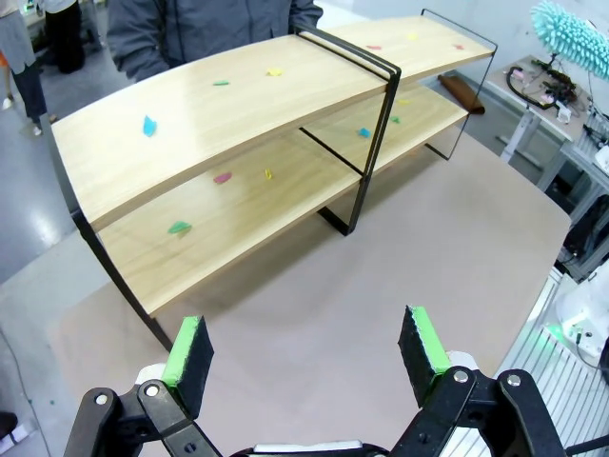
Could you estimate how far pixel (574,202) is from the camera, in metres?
1.723
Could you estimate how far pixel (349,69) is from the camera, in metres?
0.432
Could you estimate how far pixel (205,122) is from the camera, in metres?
0.335
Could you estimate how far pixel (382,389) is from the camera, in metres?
0.512
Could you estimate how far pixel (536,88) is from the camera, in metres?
1.547
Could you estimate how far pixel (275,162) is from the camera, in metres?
0.572
